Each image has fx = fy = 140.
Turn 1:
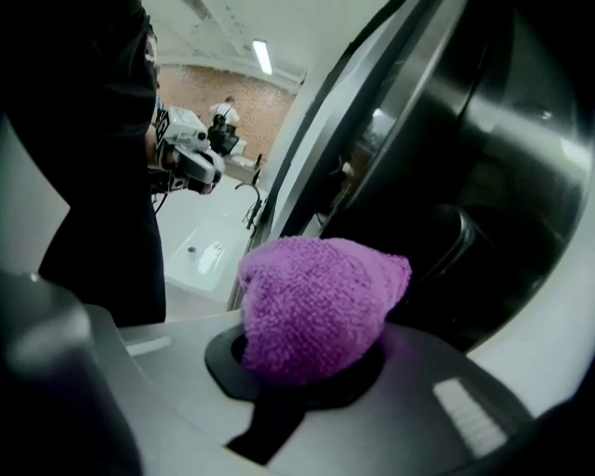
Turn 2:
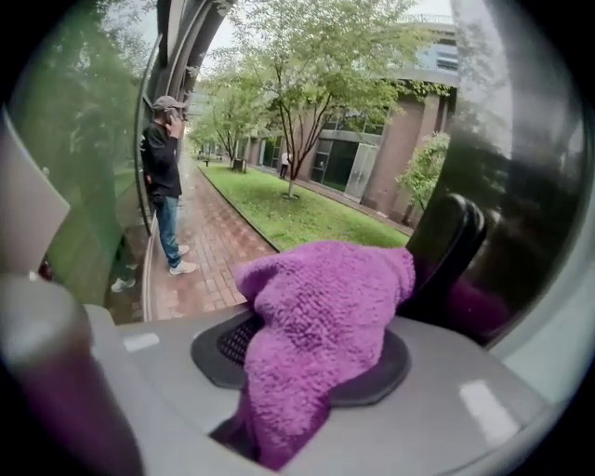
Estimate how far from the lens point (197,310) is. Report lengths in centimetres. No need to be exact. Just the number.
101

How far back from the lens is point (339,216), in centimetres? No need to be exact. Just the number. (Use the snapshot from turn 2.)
374

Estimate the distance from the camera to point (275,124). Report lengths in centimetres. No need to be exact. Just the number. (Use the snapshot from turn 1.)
303

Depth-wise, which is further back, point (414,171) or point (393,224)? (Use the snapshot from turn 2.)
point (393,224)

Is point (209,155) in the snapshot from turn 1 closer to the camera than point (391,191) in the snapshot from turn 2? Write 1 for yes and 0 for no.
1

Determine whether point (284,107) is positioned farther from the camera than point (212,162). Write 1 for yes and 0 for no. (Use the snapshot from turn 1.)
1

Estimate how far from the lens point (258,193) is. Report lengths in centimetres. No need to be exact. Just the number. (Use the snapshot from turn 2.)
405

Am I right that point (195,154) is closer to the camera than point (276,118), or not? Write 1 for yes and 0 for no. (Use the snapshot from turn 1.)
1

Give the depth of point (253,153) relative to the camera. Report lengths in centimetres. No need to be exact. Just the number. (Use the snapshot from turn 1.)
338

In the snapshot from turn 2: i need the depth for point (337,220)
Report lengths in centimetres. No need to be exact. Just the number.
340

